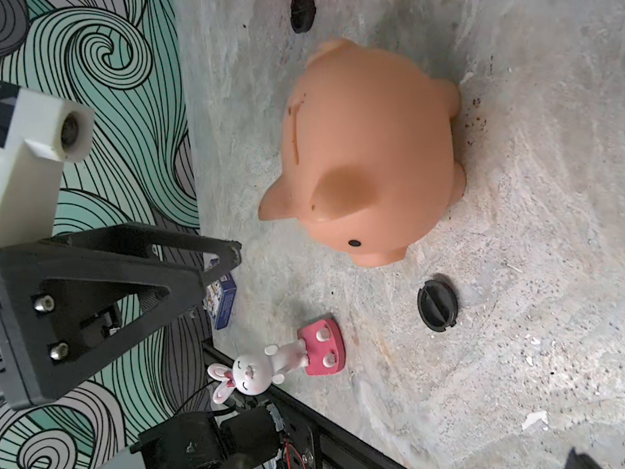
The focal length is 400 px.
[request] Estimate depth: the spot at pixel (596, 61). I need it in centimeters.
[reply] 18.0 cm
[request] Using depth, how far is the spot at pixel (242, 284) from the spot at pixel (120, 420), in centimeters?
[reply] 36.2 cm
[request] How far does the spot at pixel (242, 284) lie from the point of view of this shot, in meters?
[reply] 0.579 m
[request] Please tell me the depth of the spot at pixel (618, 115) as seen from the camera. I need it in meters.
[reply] 0.173 m
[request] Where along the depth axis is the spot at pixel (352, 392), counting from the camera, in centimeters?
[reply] 38.4 cm
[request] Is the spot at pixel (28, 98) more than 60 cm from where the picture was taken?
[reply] nope
